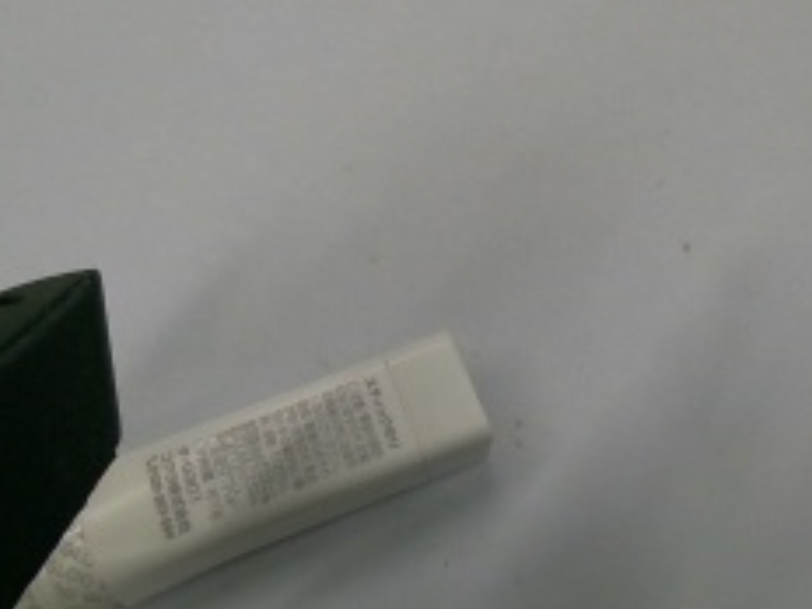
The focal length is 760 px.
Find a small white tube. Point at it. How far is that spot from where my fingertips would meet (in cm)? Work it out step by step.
Where the fingertips would meet: at (495, 300), depth ≈ 11.2 cm
Small white tube: at (295, 460), depth ≈ 11.9 cm
Forward = object depth − fingertip depth = 11.9 − 11.2 = 0.7 cm
Right of the fingertips ≈ -3.1 cm
Down from the fingertips ≈ 2.5 cm
Total distance = √(forward² + right² + down²) = √(0.7² + (-3.1)² + 2.5²) = 4.0 cm
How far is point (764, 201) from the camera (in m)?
0.154
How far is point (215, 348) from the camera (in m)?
0.150
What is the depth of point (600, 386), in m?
0.142
